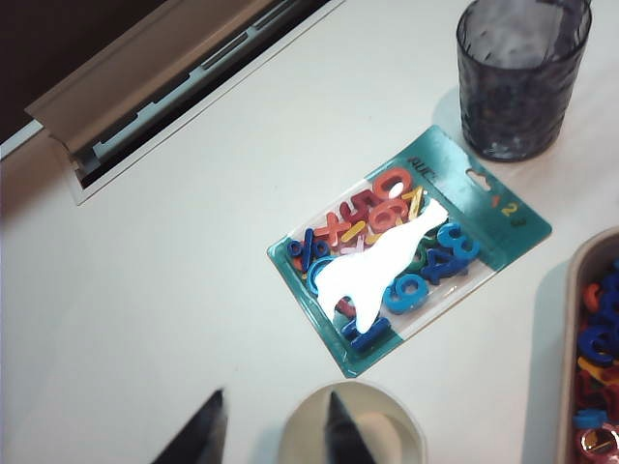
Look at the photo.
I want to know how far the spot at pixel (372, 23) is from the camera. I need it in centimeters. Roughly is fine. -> 45
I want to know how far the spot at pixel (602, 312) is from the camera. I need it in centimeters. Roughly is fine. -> 25
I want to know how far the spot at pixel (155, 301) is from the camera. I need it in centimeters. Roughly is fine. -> 39
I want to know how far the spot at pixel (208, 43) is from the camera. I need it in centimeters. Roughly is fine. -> 52
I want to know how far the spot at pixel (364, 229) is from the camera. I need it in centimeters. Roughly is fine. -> 34
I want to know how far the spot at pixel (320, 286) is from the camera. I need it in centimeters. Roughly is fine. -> 34
